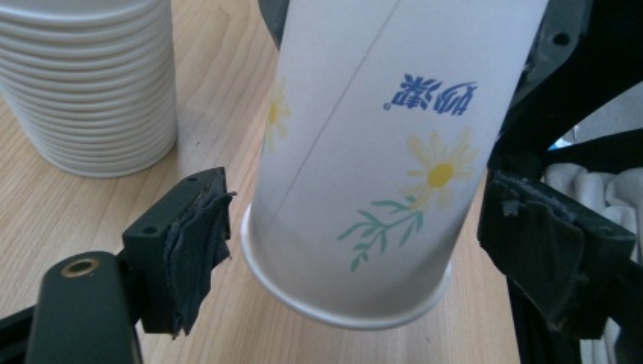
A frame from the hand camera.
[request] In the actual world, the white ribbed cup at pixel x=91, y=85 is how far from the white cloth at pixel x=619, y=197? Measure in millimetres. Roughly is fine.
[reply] ~361mm
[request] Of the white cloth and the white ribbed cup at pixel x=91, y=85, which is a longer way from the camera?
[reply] the white cloth
